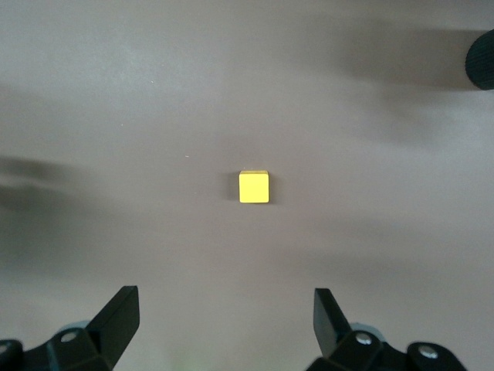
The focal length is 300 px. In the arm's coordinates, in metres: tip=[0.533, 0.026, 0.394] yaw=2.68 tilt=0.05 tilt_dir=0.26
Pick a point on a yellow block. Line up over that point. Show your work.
Yellow block: at (252, 182)
Where the gripper would land: (248, 190)
Gap right in the picture: about 0.007 m
Gap up in the picture: about 0.015 m
Picture right, in the arm's axes = (cos(yaw), sin(yaw)) = (cos(2.68), sin(2.68)) = (-0.895, 0.445)
Picture up, in the arm's axes = (-sin(yaw), cos(yaw)) = (-0.445, -0.895)
Move = gap right * picture right + gap up * picture up = 0.007 * (-0.895, 0.445) + 0.015 * (-0.445, -0.895) = (-0.013, -0.010) m
New position = tip + move = (0.533, 0.026) + (-0.013, -0.010) = (0.520, 0.016) m
Distance to move = sqrt((-0.013)^2 + (-0.010)^2) = 0.016 m
Lined up already (within 0.02 m)? 0.016 < 0.02, so yes
